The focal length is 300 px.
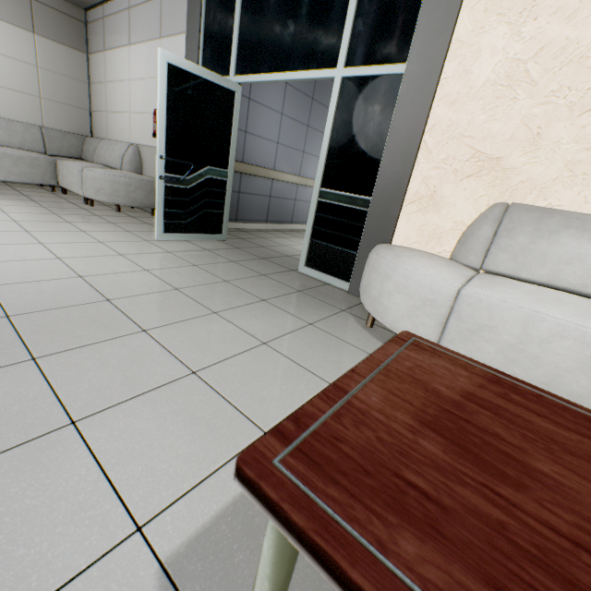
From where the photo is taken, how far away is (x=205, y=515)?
0.87m

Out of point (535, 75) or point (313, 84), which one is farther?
point (313, 84)

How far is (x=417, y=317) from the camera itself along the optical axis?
1.84m

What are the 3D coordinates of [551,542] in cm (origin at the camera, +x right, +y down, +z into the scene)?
(37, 36, 43)

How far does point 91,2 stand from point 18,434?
24.9 feet

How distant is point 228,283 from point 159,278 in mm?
583

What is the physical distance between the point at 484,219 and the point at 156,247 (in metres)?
3.20

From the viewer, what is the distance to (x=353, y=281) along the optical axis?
3.04 m

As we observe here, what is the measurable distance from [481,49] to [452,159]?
0.73 metres

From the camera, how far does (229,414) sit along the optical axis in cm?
126

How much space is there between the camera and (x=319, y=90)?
19.5ft

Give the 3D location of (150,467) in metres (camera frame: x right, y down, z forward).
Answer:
(-0.48, 0.57, 0.98)

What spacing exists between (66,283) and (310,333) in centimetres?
180

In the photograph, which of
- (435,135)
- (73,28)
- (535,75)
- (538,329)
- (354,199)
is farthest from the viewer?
(73,28)

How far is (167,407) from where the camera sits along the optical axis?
1.23 m

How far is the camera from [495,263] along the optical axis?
2.03 metres

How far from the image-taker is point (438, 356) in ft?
3.01

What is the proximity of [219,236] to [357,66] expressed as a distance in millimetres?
2614

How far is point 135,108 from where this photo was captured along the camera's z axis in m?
5.19

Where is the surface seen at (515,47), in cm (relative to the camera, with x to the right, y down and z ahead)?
(150, -169, 201)

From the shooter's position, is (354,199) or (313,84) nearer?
(354,199)

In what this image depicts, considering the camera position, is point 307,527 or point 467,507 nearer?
point 307,527

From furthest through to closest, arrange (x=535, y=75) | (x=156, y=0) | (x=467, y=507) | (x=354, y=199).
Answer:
(x=156, y=0) > (x=354, y=199) > (x=535, y=75) > (x=467, y=507)
